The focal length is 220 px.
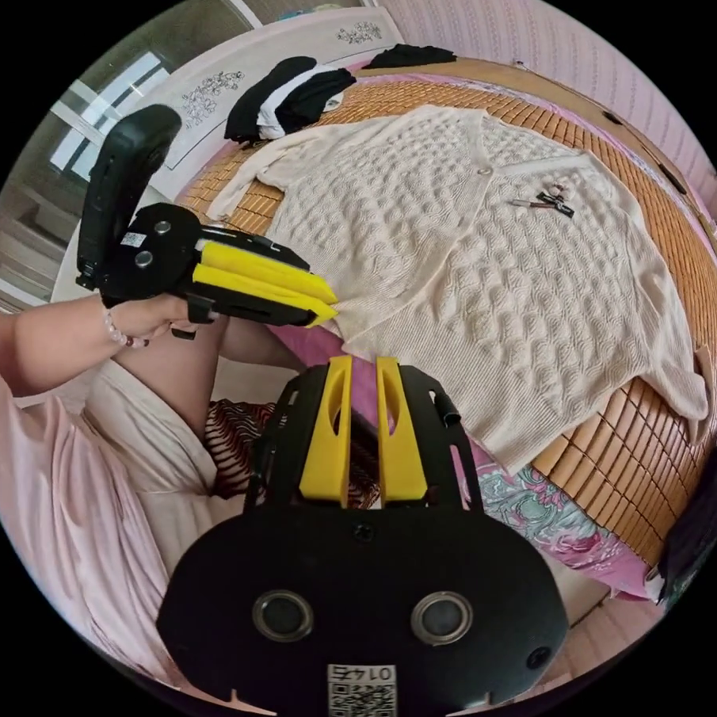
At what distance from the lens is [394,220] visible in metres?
0.230

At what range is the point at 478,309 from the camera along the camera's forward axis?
183 mm

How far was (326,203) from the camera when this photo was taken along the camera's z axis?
27.3cm

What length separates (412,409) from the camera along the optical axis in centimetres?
8.4

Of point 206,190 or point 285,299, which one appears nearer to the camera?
point 285,299

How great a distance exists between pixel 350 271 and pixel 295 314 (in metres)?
0.112

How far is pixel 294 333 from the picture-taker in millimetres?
274

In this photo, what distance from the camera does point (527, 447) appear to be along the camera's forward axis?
15.2 centimetres

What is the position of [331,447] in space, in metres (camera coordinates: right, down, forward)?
(-0.009, 0.030, 0.071)

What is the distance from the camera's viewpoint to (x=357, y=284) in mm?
225

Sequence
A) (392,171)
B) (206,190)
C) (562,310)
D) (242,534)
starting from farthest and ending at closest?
(206,190)
(392,171)
(562,310)
(242,534)

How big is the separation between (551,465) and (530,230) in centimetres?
25.0

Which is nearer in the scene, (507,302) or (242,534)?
(242,534)

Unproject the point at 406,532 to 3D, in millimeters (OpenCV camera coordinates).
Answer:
(11, 42, 44)

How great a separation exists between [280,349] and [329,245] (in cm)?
41.3

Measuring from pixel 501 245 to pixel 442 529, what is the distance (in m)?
0.255

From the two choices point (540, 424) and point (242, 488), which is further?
point (242, 488)

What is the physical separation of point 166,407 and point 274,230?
293 millimetres

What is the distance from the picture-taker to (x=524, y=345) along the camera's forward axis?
16.6cm

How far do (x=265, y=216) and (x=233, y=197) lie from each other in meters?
0.153

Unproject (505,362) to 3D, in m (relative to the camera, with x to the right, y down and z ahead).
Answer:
(0.128, 0.004, 0.169)

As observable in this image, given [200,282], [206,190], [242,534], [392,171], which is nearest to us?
[242,534]

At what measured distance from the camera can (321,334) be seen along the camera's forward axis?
0.250m
